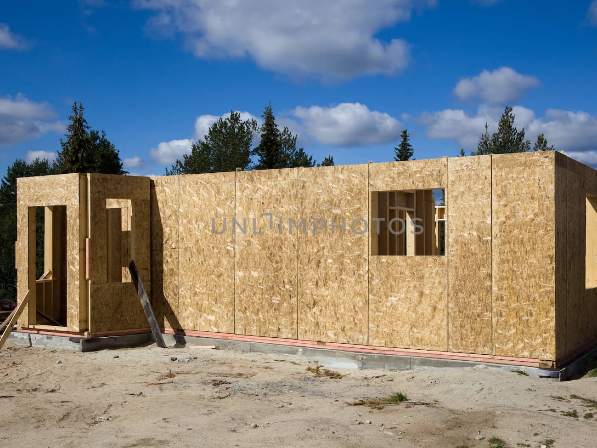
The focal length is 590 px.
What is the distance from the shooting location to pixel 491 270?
958cm

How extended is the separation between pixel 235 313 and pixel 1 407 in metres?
4.84

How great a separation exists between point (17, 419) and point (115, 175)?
618 centimetres

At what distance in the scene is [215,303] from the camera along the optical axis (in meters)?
12.3

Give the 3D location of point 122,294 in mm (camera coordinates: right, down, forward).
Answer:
(-3808, 1531, 12815)

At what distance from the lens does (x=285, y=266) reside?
11.6 m

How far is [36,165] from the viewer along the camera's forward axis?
150 ft

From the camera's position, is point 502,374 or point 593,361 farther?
point 593,361

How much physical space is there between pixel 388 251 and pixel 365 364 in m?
2.12

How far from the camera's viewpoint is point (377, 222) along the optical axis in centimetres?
1080

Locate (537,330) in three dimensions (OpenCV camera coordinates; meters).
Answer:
(3.81, 1.69, 9.23)

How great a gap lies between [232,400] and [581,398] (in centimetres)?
490

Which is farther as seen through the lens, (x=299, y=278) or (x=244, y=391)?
(x=299, y=278)

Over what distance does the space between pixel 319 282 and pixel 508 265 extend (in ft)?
11.5

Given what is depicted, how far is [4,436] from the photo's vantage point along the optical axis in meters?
6.83

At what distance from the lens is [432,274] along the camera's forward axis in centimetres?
1008

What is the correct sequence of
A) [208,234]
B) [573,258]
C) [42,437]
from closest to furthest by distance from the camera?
1. [42,437]
2. [573,258]
3. [208,234]

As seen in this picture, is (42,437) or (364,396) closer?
(42,437)

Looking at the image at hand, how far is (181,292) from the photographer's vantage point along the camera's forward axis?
41.9ft

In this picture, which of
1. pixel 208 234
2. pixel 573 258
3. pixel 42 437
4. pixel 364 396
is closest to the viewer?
pixel 42 437

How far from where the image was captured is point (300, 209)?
11387 millimetres

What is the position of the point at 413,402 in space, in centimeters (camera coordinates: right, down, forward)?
(156, 242, 792)

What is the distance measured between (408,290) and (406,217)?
10.7ft
